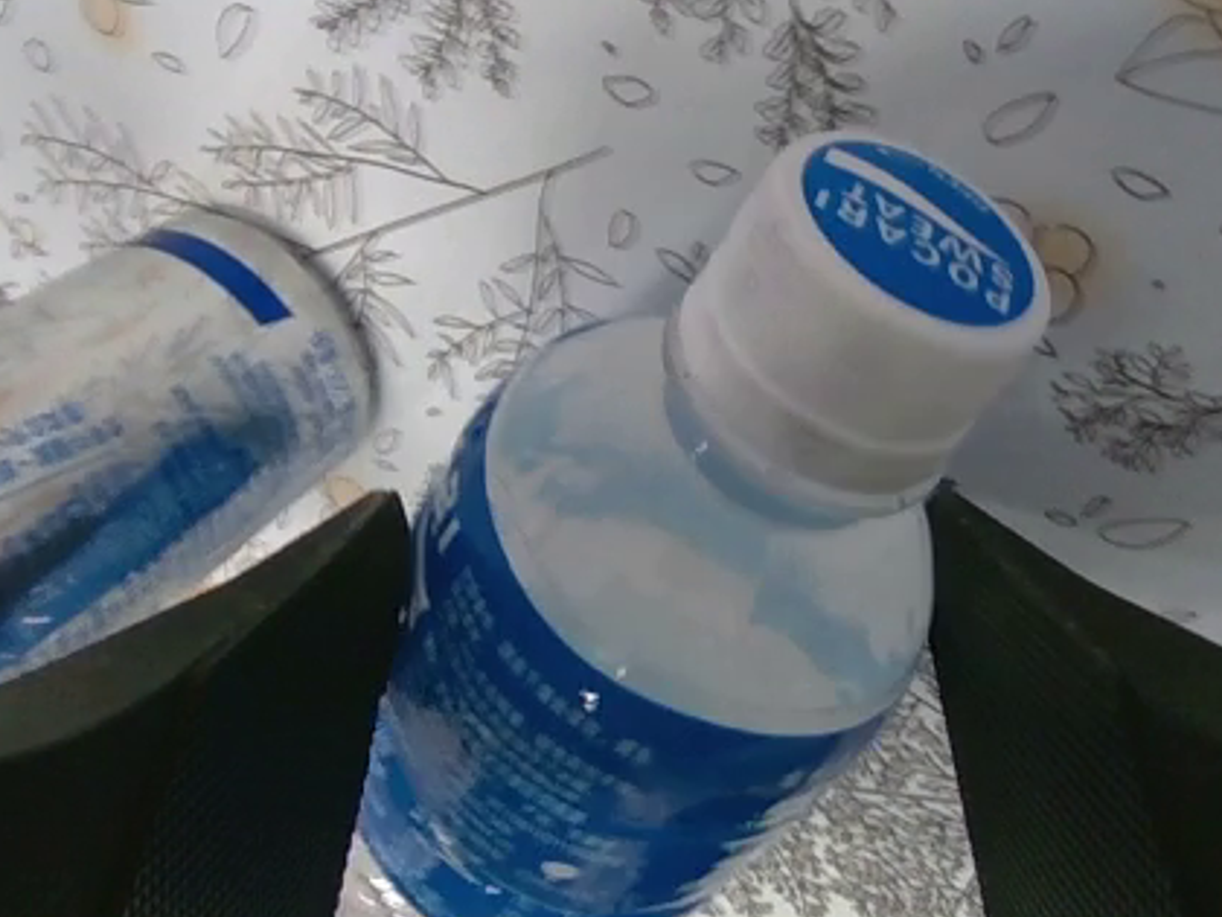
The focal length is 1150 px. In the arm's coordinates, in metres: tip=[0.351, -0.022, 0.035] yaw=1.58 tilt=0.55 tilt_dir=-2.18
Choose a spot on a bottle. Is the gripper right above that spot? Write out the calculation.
Bottle: pixel (667, 615)
Going straight down, the gripper lands at: (662, 515)
Offset right in the image ≈ 0.017 m
Offset up in the image ≈ 0.018 m, ignoring height (the point only appears below the landing spot because of the viewpoint)
Image right, in the arm's axes = (cos(yaw), sin(yaw)) = (cos(1.58), sin(1.58)) = (-0.009, 1.000)
Image up, in the arm's axes = (-sin(yaw), cos(yaw)) = (-1.000, -0.009)
Move = offset right × image right + offset up × image up = 0.017 × (-0.009, 1.000) + 0.018 × (-1.000, -0.009) = (-0.018, 0.017) m
Goal = tip + move = (0.351, -0.022) + (-0.018, 0.017) = (0.333, -0.005) m
Length of the move = √((-0.018)² + 0.017²) = 0.025 m
Lined up (within 0.02 m)? 0.025 ≥ 0.02, so no
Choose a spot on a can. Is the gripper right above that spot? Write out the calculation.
Can: pixel (42, 473)
Going straight down, the gripper lands at: (662, 515)
Offset right in the image ≈ -0.075 m
Offset up in the image ≈ 0.005 m
Image right, in the arm's axes = (cos(yaw), sin(yaw)) = (cos(1.58), sin(1.58)) = (-0.009, 1.000)
Image up, in the arm's axes = (-sin(yaw), cos(yaw)) = (-1.000, -0.009)
Move = offset right × image right + offset up × image up = -0.075 × (-0.009, 1.000) + 0.005 × (-1.000, -0.009) = (-0.004, -0.075) m
Goal = tip + move = (0.351, -0.022) + (-0.004, -0.075) = (0.347, -0.097) m
Length of the move = √((-0.004)² + (-0.075)²) = 0.075 m
Lined up (within 0.02 m)? 0.075 ≥ 0.02, so no
